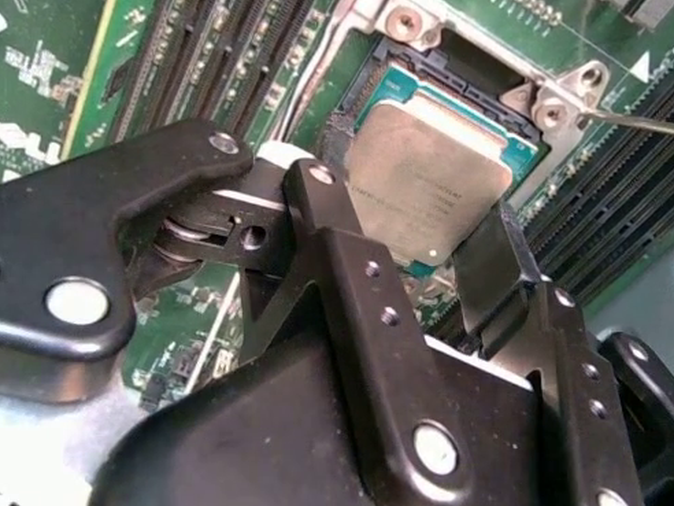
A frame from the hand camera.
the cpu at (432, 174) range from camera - 14 centimetres.
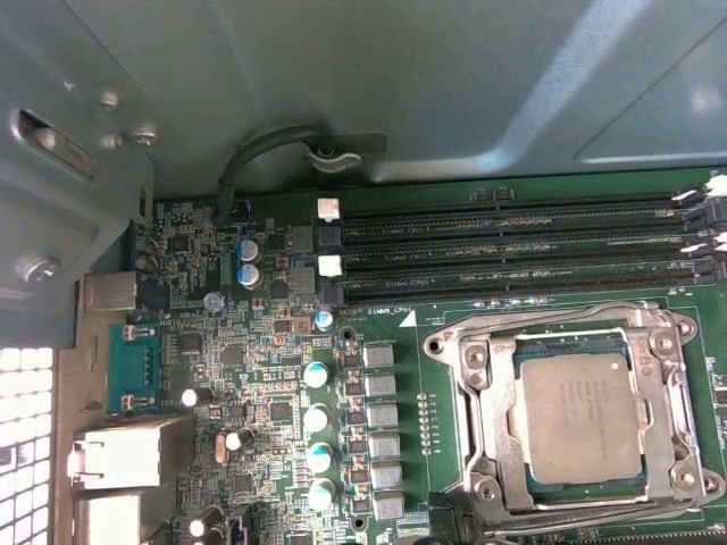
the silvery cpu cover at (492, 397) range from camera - 16 centimetres.
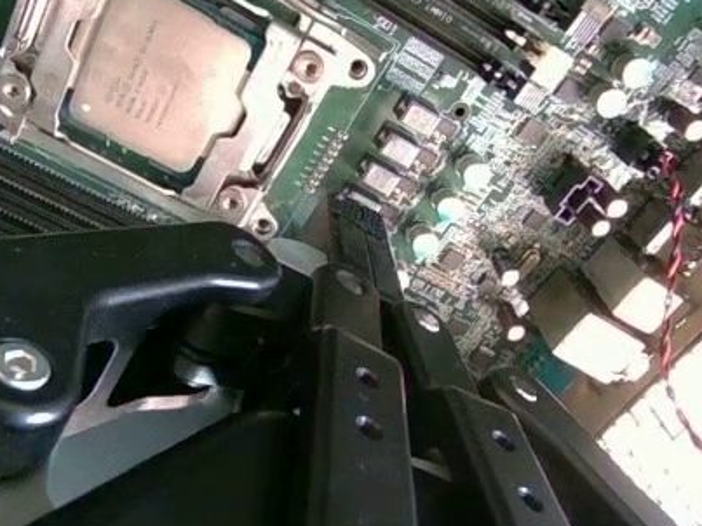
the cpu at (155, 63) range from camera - 18 centimetres.
